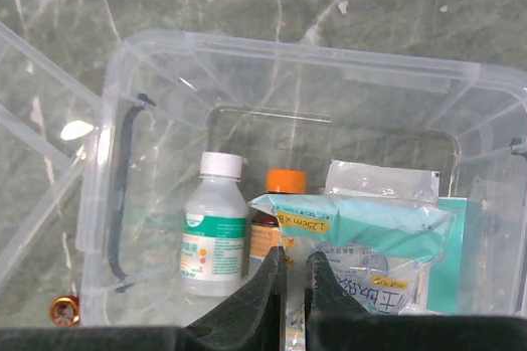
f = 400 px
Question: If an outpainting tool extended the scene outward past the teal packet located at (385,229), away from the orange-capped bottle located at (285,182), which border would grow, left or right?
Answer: right

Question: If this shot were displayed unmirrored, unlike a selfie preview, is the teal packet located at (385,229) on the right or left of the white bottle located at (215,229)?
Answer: right

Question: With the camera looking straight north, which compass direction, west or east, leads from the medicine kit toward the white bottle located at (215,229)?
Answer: west

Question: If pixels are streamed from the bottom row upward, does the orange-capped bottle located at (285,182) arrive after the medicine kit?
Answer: no

